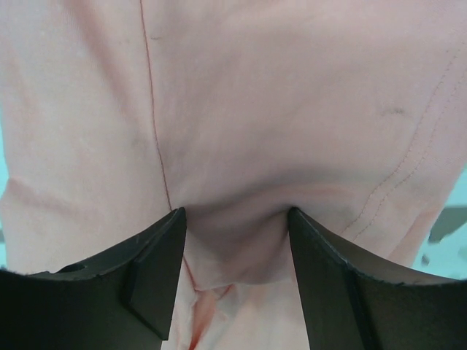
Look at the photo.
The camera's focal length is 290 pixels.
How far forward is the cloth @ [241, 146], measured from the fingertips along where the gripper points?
1.5 centimeters
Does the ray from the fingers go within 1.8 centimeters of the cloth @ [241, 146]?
no
